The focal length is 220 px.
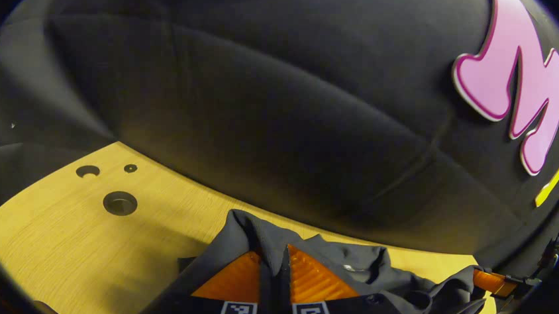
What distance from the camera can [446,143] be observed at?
0.178 m

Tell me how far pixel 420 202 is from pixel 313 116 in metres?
0.200

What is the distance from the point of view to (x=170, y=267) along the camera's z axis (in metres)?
0.208

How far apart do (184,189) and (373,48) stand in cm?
35.8

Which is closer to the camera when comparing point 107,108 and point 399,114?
point 399,114

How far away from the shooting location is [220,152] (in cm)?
26.0

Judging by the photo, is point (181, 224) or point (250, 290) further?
point (181, 224)

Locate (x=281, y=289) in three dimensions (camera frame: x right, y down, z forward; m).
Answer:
(0.001, 0.069, 0.080)

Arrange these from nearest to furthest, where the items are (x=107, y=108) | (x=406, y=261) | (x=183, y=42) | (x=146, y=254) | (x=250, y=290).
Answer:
(x=250, y=290) → (x=183, y=42) → (x=146, y=254) → (x=107, y=108) → (x=406, y=261)

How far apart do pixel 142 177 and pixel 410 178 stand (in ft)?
1.387

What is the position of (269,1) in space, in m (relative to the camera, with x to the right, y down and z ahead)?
(-0.007, -0.147, 0.132)

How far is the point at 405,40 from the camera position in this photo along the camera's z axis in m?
0.131

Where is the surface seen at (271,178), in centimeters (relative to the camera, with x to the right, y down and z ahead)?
(-1.1, 3.1, 27.0)

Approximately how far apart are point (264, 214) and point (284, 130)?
0.595 ft

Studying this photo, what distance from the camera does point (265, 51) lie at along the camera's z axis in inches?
6.37

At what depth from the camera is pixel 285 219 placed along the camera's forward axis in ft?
1.096

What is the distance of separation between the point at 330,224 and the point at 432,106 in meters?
0.242

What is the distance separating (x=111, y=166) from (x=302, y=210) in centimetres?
36.0

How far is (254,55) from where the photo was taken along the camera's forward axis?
0.545 feet

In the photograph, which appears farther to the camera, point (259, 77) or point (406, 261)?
point (406, 261)

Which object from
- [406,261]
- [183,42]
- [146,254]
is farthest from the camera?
[406,261]

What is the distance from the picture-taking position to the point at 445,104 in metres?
0.155

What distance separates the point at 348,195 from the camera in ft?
0.844
